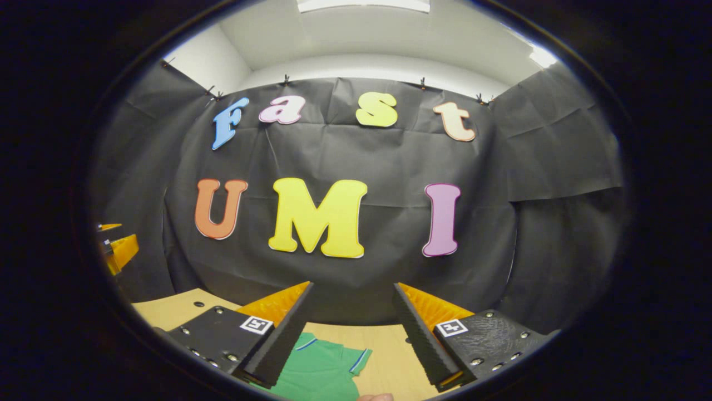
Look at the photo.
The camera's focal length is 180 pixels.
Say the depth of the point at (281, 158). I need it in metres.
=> 0.672m.
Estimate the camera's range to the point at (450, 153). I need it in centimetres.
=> 69.5cm.
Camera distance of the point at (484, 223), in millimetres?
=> 615mm.
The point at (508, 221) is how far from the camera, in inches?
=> 22.9in.
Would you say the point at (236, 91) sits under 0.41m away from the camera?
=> No.
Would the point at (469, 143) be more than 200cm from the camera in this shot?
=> No.
